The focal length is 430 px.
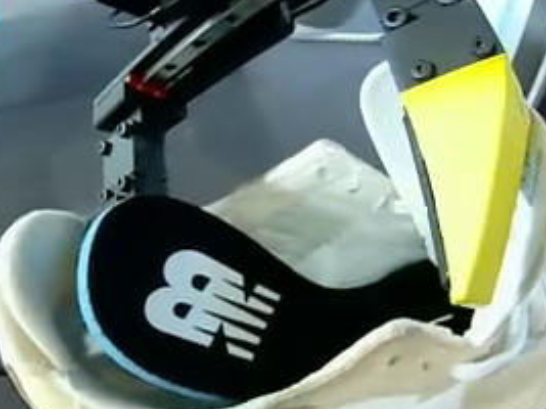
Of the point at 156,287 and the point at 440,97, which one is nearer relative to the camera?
the point at 440,97

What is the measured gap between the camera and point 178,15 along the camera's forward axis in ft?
0.415

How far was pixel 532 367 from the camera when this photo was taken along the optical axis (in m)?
0.150

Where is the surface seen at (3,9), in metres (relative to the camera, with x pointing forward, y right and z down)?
(0.623, -0.456, -0.393)

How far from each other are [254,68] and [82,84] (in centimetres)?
17.1

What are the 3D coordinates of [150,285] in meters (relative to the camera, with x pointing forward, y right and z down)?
(0.115, -0.034, 0.022)

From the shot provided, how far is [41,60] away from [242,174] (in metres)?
0.321

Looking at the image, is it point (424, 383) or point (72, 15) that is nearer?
point (424, 383)

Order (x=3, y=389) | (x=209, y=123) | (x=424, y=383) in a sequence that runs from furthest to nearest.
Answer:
(x=209, y=123), (x=3, y=389), (x=424, y=383)

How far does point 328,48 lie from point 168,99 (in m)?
0.379

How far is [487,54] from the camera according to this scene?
0.068 metres

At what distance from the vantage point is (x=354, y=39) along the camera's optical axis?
0.514m

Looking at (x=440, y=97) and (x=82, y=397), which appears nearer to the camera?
(x=440, y=97)

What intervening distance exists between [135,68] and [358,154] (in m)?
0.229

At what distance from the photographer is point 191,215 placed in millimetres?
135

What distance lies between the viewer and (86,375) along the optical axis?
10.4 centimetres

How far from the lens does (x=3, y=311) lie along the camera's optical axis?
97 millimetres

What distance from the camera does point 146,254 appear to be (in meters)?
0.119

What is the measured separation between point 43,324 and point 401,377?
10.2cm

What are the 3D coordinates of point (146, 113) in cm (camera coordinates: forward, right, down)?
(14.5, -4.3, -3.3)

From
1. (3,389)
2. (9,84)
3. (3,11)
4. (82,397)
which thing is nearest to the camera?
(82,397)

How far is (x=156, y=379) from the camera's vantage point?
102 mm
